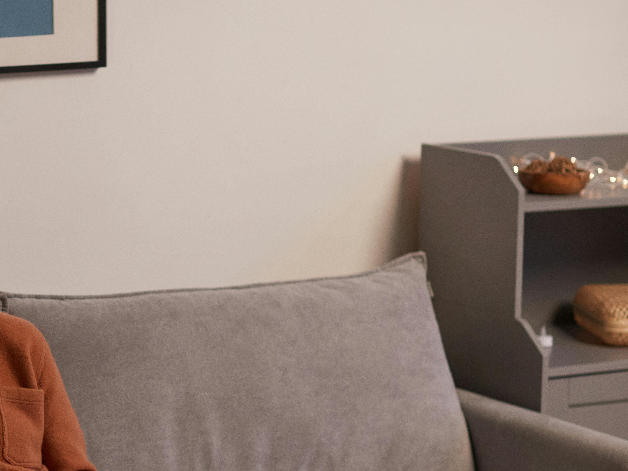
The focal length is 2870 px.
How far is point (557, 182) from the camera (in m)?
5.627
